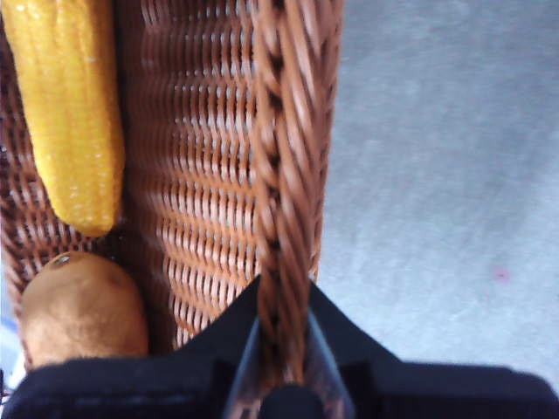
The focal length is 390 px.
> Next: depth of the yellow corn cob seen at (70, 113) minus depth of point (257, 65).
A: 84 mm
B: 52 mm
A
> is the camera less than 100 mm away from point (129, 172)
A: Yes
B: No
B
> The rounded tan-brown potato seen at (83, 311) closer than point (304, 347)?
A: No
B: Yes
A
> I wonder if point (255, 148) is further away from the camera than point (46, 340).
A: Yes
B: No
B
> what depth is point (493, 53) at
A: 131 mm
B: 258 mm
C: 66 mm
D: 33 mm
B
